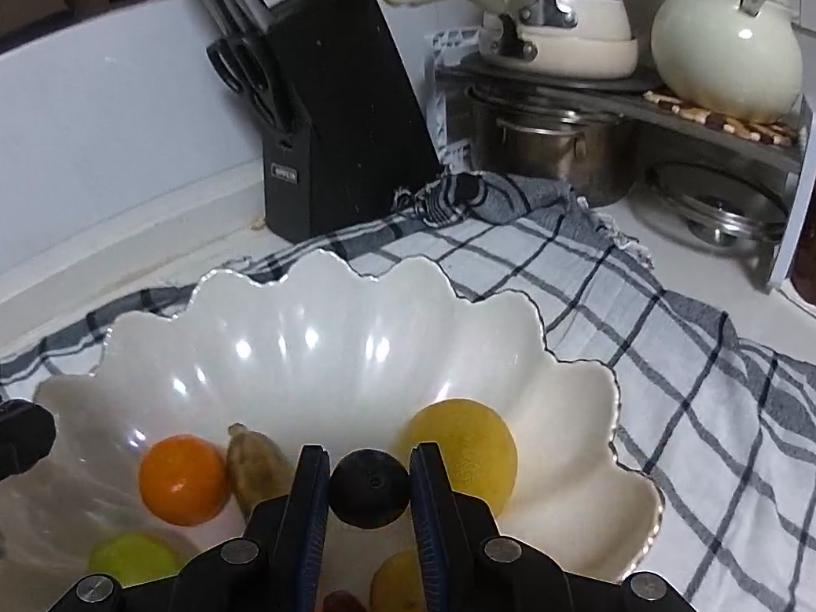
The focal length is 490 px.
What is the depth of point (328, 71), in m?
0.340
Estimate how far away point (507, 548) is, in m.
0.078
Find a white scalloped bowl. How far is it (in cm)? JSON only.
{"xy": [330, 326], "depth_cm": 28.1}
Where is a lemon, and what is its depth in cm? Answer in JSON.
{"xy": [464, 451], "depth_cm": 18.3}
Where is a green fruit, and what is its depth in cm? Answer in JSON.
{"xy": [134, 558], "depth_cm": 16.1}
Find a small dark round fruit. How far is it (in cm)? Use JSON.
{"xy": [371, 488], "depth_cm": 11.7}
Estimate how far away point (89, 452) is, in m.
0.223
